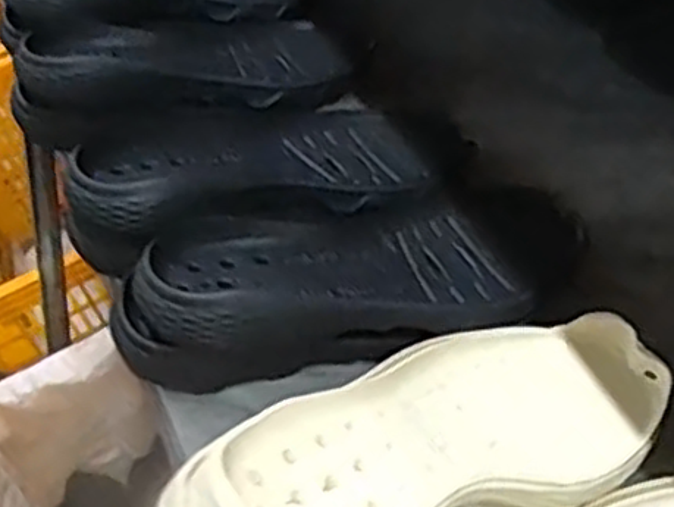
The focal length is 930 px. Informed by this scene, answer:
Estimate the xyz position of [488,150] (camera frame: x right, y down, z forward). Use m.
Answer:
(0.112, -0.078, 0.716)

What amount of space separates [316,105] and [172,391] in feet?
0.882

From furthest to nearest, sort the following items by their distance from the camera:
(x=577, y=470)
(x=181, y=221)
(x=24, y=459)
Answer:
(x=24, y=459)
(x=181, y=221)
(x=577, y=470)

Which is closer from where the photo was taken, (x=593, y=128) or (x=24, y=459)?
(x=593, y=128)

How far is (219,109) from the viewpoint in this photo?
0.680 m

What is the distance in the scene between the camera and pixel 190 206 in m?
0.578

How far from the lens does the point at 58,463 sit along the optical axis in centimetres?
116.5

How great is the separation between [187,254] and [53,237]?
0.588m

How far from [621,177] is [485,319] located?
0.218 metres

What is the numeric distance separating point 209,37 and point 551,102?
28.5cm

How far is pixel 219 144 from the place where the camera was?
64.9 cm

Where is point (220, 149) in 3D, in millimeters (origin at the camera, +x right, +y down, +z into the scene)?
(-81, -73, 645)

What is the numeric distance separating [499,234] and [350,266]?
12.1 centimetres

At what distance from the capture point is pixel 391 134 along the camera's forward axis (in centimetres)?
71.3

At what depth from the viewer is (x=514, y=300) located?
23.34 inches

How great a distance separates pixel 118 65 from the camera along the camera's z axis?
25.98 inches

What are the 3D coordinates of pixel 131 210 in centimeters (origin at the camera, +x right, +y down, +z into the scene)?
(-12.6, -2.6, 56.1)

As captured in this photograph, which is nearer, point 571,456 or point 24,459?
point 571,456

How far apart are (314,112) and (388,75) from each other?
0.082 metres

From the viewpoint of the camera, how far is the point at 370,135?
0.712 meters

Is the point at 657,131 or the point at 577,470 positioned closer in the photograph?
the point at 577,470

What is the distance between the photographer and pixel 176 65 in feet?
2.282

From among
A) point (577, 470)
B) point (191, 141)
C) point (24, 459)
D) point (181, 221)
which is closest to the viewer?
point (577, 470)
